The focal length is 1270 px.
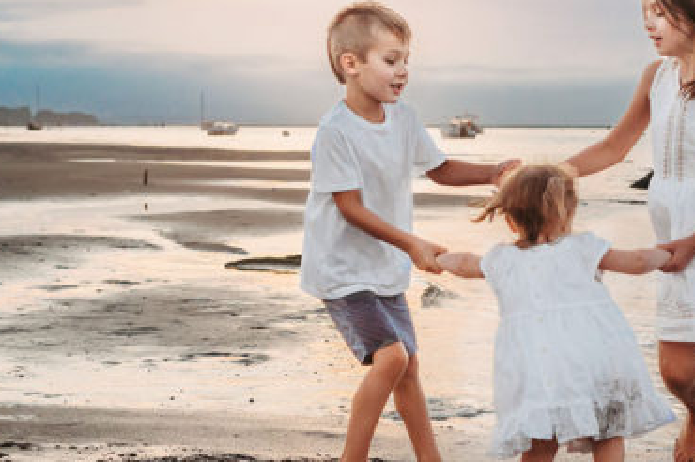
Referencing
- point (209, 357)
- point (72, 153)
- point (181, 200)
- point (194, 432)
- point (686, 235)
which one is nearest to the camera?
point (686, 235)

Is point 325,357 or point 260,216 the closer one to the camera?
point 325,357

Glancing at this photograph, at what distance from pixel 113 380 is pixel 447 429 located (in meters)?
2.30

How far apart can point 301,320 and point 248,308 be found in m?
0.82

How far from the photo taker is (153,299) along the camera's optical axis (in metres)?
11.9

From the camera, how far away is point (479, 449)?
6316 mm

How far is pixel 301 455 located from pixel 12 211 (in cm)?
1863

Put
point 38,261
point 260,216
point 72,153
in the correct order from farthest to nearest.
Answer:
point 72,153, point 260,216, point 38,261

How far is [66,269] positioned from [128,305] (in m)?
3.06

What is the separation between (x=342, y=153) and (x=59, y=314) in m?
6.20

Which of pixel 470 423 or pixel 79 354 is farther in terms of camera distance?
pixel 79 354

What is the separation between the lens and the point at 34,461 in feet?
18.8

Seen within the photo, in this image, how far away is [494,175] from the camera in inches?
211

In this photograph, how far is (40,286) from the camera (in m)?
12.8

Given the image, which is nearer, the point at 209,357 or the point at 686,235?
the point at 686,235

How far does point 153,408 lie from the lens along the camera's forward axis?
7.17 meters

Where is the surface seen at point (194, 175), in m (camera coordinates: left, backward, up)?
(4.95, -41.93, 1.82)

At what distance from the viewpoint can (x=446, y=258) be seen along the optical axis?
480 centimetres

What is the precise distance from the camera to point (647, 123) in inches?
210

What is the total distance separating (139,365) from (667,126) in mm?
4653

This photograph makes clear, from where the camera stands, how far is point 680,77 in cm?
503

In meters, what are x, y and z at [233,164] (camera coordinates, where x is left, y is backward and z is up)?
(4.81, -54.75, 2.86)

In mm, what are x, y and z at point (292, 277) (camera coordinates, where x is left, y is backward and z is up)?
(583, -13705, -488)
